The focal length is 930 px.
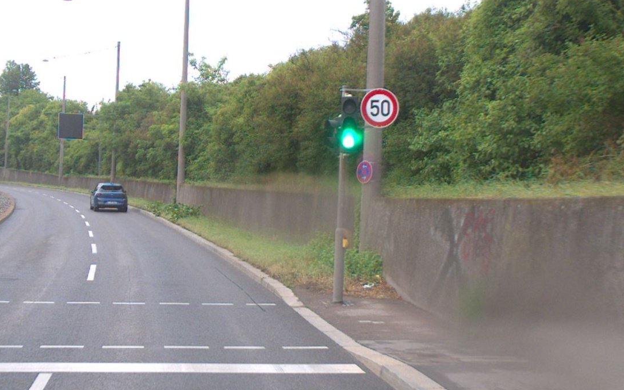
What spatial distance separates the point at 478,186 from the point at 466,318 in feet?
7.39

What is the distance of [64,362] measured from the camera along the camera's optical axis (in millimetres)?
9109

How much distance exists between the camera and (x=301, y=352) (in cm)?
1018

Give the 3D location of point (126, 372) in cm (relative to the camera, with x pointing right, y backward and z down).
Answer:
(-175, -861, 160)

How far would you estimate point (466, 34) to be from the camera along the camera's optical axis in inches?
692

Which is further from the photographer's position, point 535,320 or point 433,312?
point 433,312

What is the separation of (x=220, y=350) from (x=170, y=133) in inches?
1550

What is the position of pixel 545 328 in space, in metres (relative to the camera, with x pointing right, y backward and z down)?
(2.52, -10.32, 1.39)

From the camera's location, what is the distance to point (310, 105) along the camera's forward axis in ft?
79.5

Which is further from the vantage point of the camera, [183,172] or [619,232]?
[183,172]

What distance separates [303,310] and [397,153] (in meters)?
7.43

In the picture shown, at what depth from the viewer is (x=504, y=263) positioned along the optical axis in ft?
38.4

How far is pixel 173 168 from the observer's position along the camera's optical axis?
54241 mm

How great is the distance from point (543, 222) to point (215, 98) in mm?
37967

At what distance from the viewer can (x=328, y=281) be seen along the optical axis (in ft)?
54.1

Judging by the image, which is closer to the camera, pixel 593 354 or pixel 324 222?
pixel 593 354

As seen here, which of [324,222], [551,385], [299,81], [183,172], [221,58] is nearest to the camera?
[551,385]

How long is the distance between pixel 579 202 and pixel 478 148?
20.6ft

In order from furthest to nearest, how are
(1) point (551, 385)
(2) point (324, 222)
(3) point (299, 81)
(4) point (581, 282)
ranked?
1. (3) point (299, 81)
2. (2) point (324, 222)
3. (4) point (581, 282)
4. (1) point (551, 385)

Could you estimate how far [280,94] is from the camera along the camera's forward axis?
1061 inches

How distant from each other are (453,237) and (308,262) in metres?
5.77

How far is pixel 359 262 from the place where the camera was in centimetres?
1739

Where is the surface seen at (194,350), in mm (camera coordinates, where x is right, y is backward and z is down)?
(-1277, -10023, 1620)
